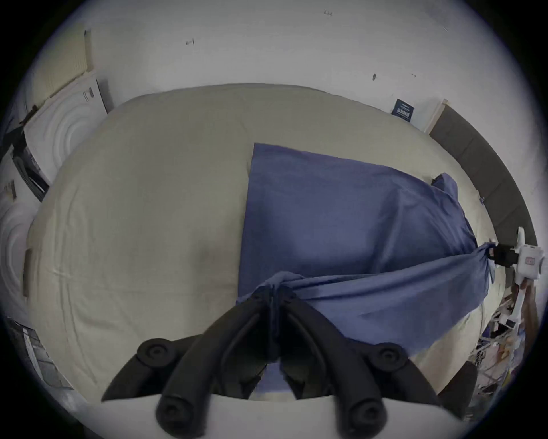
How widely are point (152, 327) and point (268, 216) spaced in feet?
0.624

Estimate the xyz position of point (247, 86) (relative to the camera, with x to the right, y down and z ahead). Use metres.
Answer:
(-0.119, -0.591, 0.554)

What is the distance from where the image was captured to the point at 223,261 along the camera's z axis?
164 mm

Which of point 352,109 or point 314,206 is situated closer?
point 314,206

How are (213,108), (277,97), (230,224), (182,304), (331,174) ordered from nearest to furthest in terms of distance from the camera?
(182,304) < (230,224) < (331,174) < (213,108) < (277,97)

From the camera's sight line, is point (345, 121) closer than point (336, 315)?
No

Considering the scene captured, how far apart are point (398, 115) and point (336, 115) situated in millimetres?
757

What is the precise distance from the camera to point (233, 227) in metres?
0.185

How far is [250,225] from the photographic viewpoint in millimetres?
191

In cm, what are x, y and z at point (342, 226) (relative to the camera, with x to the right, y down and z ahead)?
(8.9, 0.8, 20.2)

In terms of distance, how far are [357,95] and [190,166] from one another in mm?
971

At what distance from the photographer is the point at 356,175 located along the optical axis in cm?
25.8

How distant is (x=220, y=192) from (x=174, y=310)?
0.157 metres

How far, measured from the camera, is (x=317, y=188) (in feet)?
0.752

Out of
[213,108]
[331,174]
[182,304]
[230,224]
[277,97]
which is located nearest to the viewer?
[182,304]

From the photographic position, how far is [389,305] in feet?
0.494

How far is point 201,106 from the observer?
384 millimetres

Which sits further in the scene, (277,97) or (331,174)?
(277,97)

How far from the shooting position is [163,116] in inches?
13.73

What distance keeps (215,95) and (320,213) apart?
58.6 cm

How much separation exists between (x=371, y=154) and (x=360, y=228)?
0.231 meters

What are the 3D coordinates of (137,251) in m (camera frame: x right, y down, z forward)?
(-0.171, 0.040, 0.153)

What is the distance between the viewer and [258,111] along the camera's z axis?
1.218 ft
